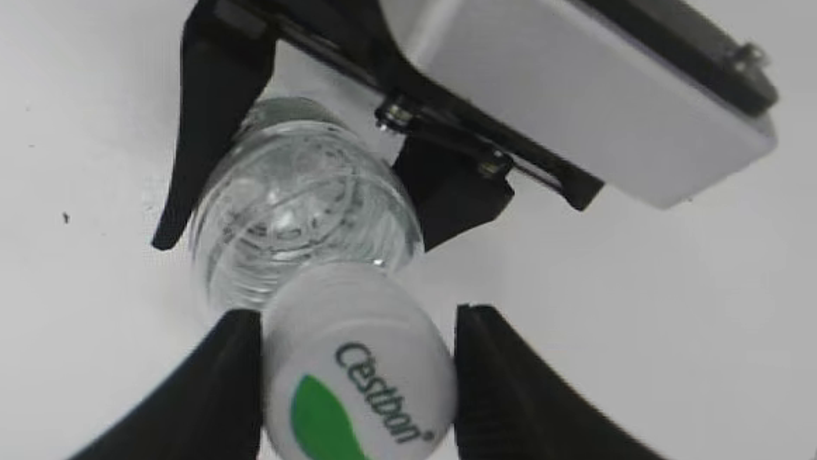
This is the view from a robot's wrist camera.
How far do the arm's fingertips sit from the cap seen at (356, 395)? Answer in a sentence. Right now, the cap seen at (356, 395) is 1.9 cm from the gripper tips.
